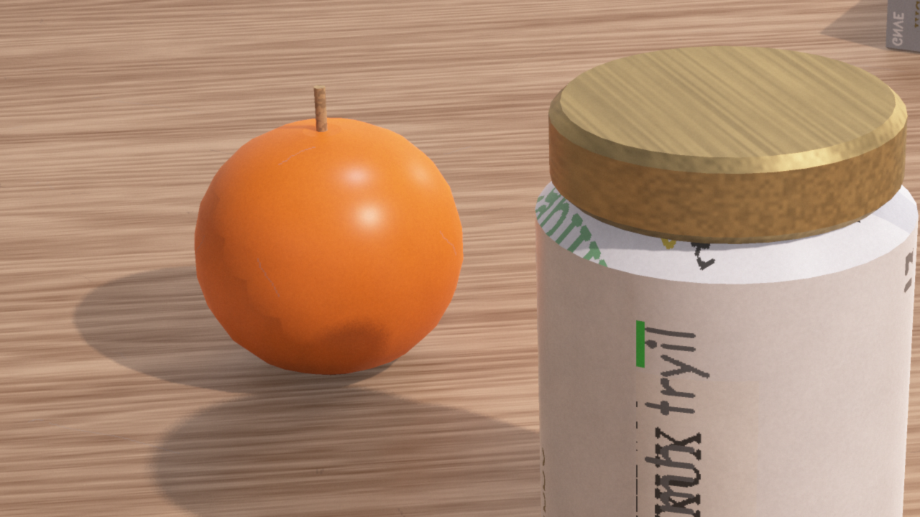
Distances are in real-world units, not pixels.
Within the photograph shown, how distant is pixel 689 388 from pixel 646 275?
0.82 inches

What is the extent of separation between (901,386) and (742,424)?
1.37 inches

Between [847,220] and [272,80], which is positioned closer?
[847,220]

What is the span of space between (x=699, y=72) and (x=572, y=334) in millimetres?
54

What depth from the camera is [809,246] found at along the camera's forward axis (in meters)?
0.365

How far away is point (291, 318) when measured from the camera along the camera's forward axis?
1.588 feet

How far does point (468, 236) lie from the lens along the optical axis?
0.583m

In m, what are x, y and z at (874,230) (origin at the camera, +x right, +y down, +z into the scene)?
(0.069, -0.005, 0.372)

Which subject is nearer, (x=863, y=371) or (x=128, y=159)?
(x=863, y=371)

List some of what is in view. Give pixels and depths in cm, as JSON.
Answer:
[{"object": "jar", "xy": [724, 289], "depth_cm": 36.2}]

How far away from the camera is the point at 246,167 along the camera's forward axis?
0.492m

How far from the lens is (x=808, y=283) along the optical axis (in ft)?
1.192

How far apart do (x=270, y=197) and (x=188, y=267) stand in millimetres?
93

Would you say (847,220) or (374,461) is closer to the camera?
(847,220)

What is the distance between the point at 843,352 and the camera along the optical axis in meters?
0.372

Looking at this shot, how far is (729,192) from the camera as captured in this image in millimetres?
358

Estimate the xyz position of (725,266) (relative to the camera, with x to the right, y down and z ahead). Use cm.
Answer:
(4.3, 0.1, 36.3)

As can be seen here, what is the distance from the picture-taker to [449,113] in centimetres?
67.0
